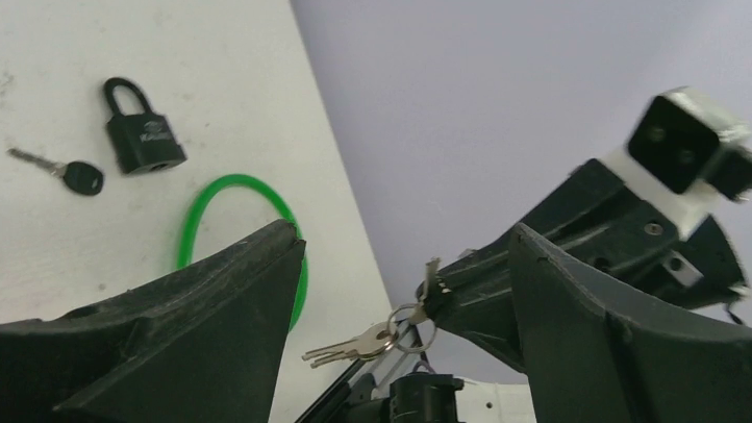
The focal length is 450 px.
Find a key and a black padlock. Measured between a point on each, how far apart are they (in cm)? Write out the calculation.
Key: pixel (79, 173), depth ≈ 34.5 cm
Black padlock: pixel (141, 135), depth ≈ 38.6 cm
Difference in the image plane ≈ 4.0 cm
Depth difference = 38.6 - 34.5 = 4.1 cm
Distance = sqrt(difference in the image plane^2 + depth difference^2) = sqrt(4.0^2 + 4.1^2) = 5.7 cm
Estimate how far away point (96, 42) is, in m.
0.405
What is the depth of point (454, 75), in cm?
80.8
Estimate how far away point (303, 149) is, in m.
0.688
